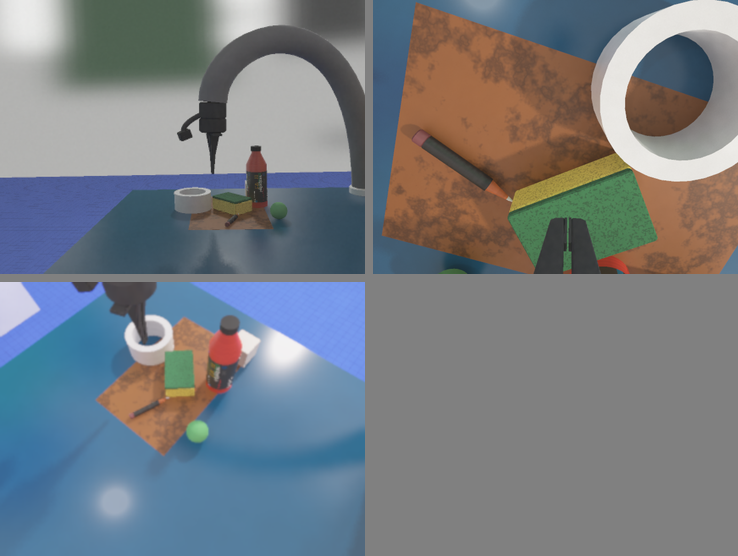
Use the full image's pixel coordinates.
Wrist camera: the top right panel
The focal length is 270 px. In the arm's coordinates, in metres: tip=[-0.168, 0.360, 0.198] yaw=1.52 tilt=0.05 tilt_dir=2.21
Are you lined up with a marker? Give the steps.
Marker: pixel (458, 163)
Where the gripper would land: (564, 137)
Offset right in the image ≈ -0.083 m
Offset up in the image ≈ -0.018 m
Image right, in the arm's axes = (cos(yaw), sin(yaw)) = (cos(1.52), sin(1.52)) = (0.051, 0.999)
Image up, in the arm's axes = (-sin(yaw), cos(yaw)) = (-0.999, 0.051)
Move = offset right · image right + offset up · image up = -0.083 · (0.051, 0.999) + (-0.018) · (-0.999, 0.051) = (0.014, -0.084) m
Goal = tip + move = (-0.168, 0.360) + (0.014, -0.084) = (-0.154, 0.276) m
Length of the move = √(0.014² + (-0.084)²) = 0.085 m
Lined up (within 0.02 m)? 0.085 ≥ 0.02, so no
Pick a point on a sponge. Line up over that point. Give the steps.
Sponge: pixel (589, 200)
Where the gripper would land: (564, 137)
Offset right in the image ≈ 0.017 m
Offset up in the image ≈ -0.033 m
Image right, in the arm's axes = (cos(yaw), sin(yaw)) = (cos(1.52), sin(1.52)) = (0.051, 0.999)
Image up, in the arm's axes = (-sin(yaw), cos(yaw)) = (-0.999, 0.051)
Move = offset right · image right + offset up · image up = 0.017 · (0.051, 0.999) + (-0.033) · (-0.999, 0.051) = (0.034, 0.015) m
Goal = tip + move = (-0.168, 0.360) + (0.034, 0.015) = (-0.134, 0.375) m
Length of the move = √(0.034² + 0.015²) = 0.037 m
Lined up before moving (within 0.02 m)? 0.037 ≥ 0.02, so no
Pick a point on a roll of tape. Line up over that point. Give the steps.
Roll of tape: pixel (728, 106)
Where the gripper would land: (564, 137)
Offset right in the image ≈ 0.109 m
Offset up in the image ≈ 0.031 m
Image right, in the arm's axes = (cos(yaw), sin(yaw)) = (cos(1.52), sin(1.52)) = (0.051, 0.999)
Image up, in the arm's axes = (-sin(yaw), cos(yaw)) = (-0.999, 0.051)
Move = offset right · image right + offset up · image up = 0.109 · (0.051, 0.999) + 0.031 · (-0.999, 0.051) = (-0.025, 0.110) m
Goal = tip + move = (-0.168, 0.360) + (-0.025, 0.110) = (-0.193, 0.470) m
Length of the move = √((-0.025)² + 0.110²) = 0.113 m
Lined up before moving (within 0.02 m)? 0.113 ≥ 0.02, so no
